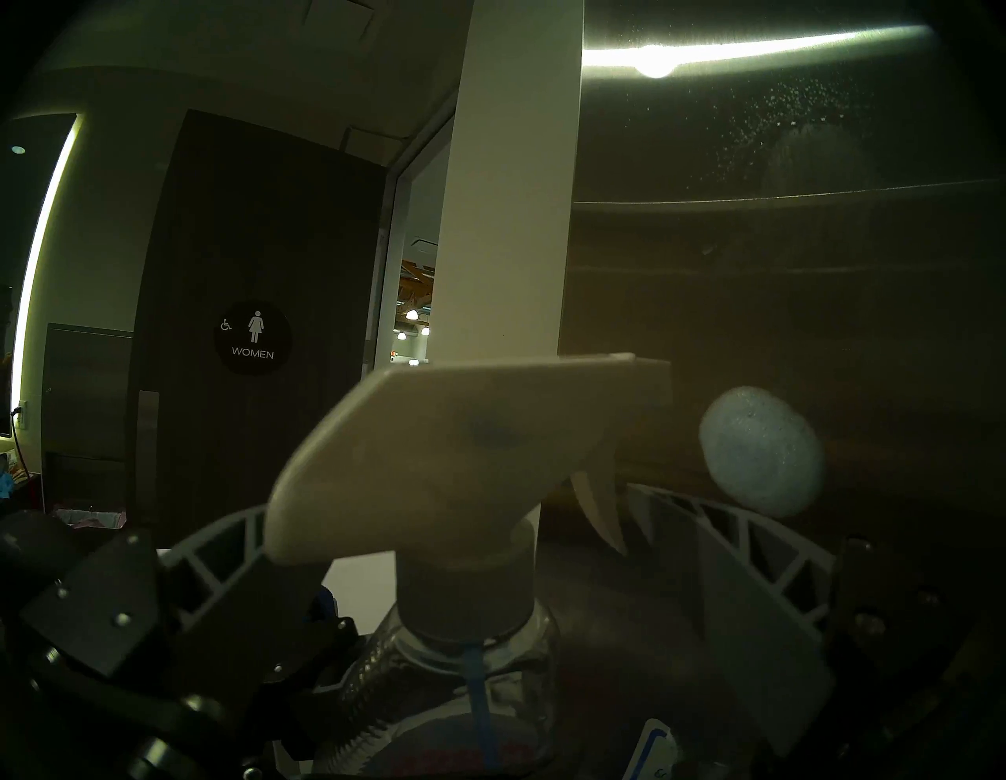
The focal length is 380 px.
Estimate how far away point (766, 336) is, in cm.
11.2
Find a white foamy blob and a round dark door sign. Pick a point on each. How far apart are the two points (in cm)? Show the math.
White foamy blob: at (763, 453), depth ≈ 11.0 cm
Round dark door sign: at (253, 339), depth ≈ 144.8 cm
Difference across the image ≈ 107.5 cm
Depth difference = 144.8 − 11.0 = 133.8 cm
Distance = √(difference across the image² + depth difference²) = √(107.5² + 133.8²) = 171.6 cm
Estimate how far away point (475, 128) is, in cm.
42.2
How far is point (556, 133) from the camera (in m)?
0.295
